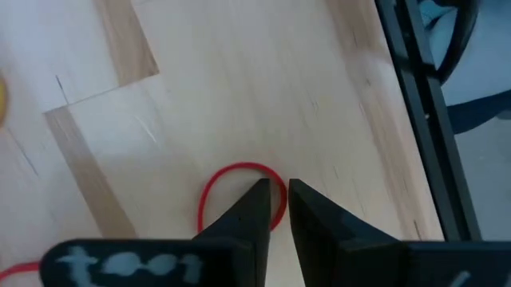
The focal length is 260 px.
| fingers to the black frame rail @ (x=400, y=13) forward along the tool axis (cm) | 3.3 |
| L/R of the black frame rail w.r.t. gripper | right |
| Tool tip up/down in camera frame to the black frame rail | up |
